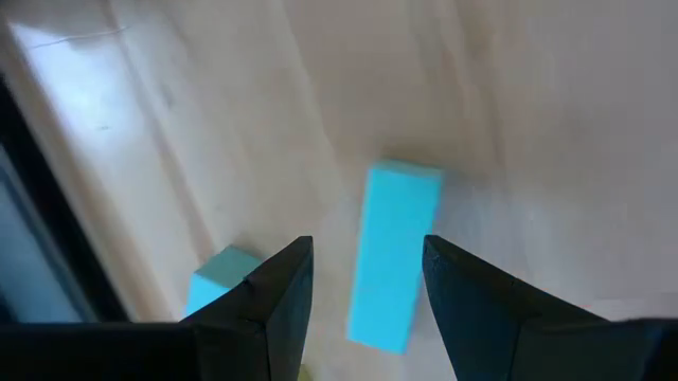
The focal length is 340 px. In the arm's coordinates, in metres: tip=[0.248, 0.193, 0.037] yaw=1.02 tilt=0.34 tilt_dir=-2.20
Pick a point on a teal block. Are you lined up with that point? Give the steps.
Teal block: at (394, 254)
Going straight down, the gripper lands at: (391, 221)
Gap right in the picture: about 0.003 m
Gap up in the picture: about -0.014 m
Picture right, in the arm's axes = (cos(yaw), sin(yaw)) = (cos(1.02), sin(1.02)) = (0.523, 0.852)
Picture up, in the arm's axes = (-sin(yaw), cos(yaw)) = (-0.852, 0.523)
Move = gap right * picture right + gap up * picture up = 0.003 * (0.523, 0.852) + (-0.014) * (-0.852, 0.523) = (0.013, -0.005) m
New position = tip + move = (0.248, 0.193) + (0.013, -0.005) = (0.261, 0.188) m
Distance to move = sqrt(0.013^2 + (-0.005)^2) = 0.014 m
Lined up (within 0.02 m)? 0.014 < 0.02, so yes
